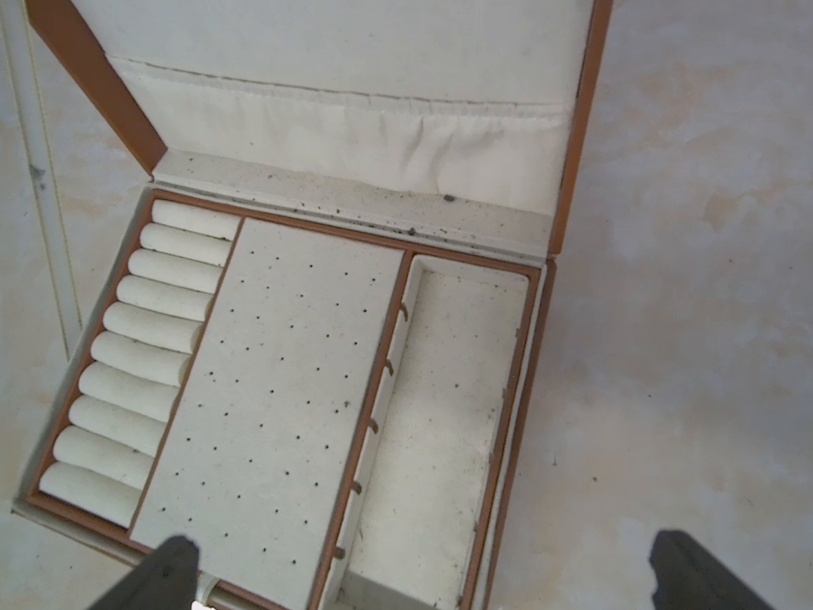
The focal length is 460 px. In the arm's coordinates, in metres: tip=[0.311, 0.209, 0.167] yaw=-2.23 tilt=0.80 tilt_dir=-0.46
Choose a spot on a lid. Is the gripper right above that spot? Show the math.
Lid: pixel (334, 1)
Where the gripper would land: (473, 491)
Gap right in the picture ≈ -0.036 m
Gap up in the picture ≈ 0.154 m
Picture right, in the arm's axes = (cos(yaw), sin(yaw)) = (cos(-2.23), sin(-2.23)) = (-0.612, -0.790)
Picture up, in the arm's axes = (-sin(yaw), cos(yaw)) = (0.790, -0.612)
Move = gap right × picture right + gap up × picture up = -0.036 × (-0.612, -0.790) + 0.154 × (0.790, -0.612) = (0.144, -0.066) m
Target = tip + move = (0.311, 0.209) + (0.144, -0.066) = (0.455, 0.143) m
Length of the move = √(0.144² + (-0.066)²) = 0.158 m
Lined up (within 0.02 m)? 0.158 ≥ 0.02, so no
